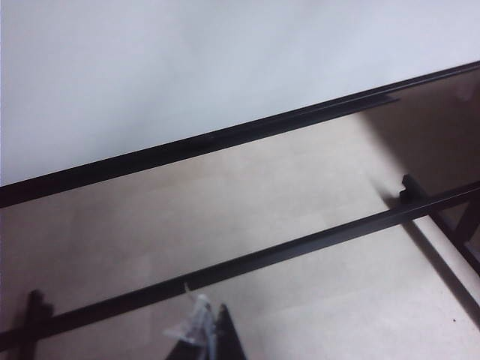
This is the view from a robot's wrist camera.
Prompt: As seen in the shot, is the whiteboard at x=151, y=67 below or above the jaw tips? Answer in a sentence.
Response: In the shot, the whiteboard at x=151, y=67 is above the jaw tips.

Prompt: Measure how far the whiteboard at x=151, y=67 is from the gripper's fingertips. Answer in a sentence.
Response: The Euclidean distance from the gripper fingertips to the whiteboard at x=151, y=67 is 363 mm.

